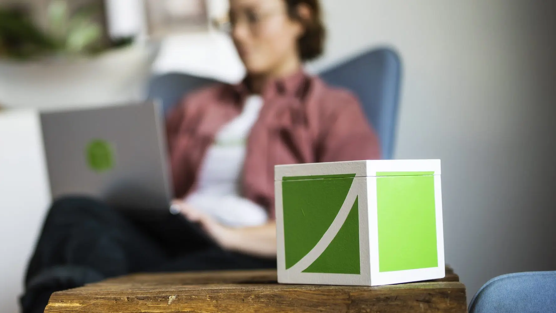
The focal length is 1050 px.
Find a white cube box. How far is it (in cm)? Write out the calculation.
Position in the image: (359, 222)
Endpoints: (277, 224), (441, 220)
Size in the image = √((441 − 277)² + (224 − 220)²) = 164 px
Real size ≈ 18.5 cm
Distance = focal length × real size ÷ size in the image = 1050 × 18.5 ÷ 164 = 118.4 cm
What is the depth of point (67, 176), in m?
1.836
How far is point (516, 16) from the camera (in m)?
1.946
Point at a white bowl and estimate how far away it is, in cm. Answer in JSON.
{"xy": [61, 79], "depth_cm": 236.3}
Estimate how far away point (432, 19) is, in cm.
200.3
